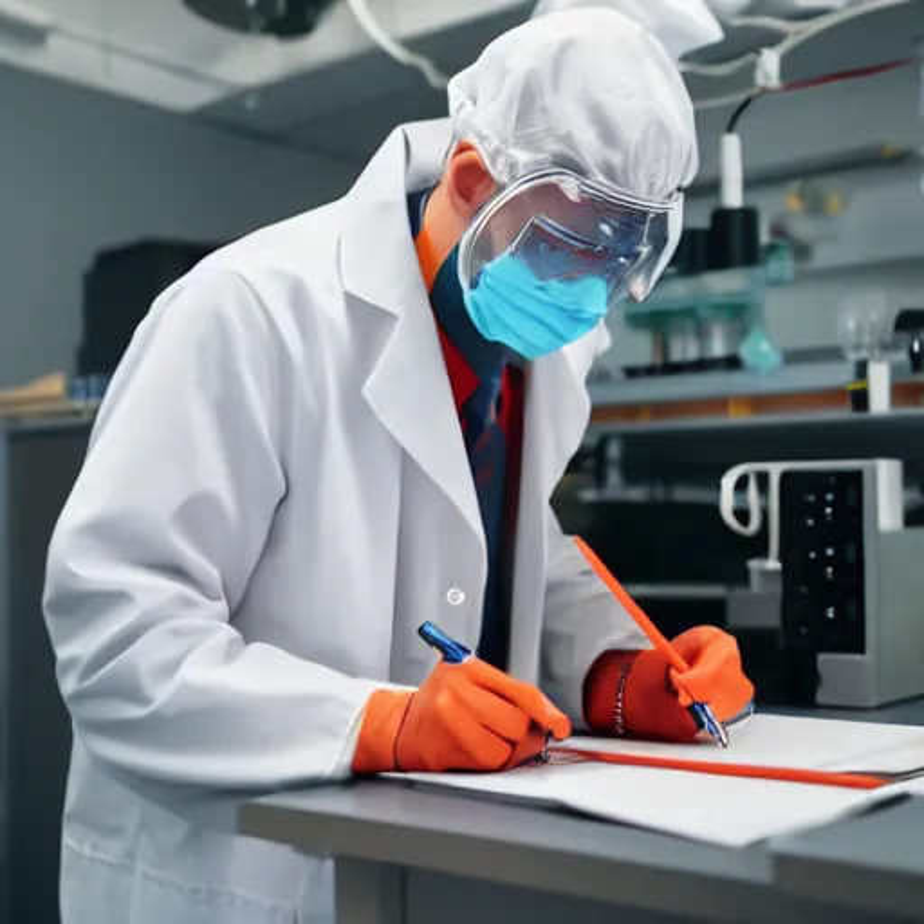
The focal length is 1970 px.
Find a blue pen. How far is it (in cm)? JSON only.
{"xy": [457, 657], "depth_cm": 157.4}
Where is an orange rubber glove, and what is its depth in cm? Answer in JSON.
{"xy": [457, 722], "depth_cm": 151.5}
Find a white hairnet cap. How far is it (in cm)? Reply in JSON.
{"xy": [580, 105], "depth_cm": 177.1}
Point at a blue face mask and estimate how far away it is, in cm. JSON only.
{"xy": [535, 307], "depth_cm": 181.3}
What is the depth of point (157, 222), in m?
3.551
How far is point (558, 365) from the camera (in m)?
2.040
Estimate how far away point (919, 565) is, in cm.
217.0
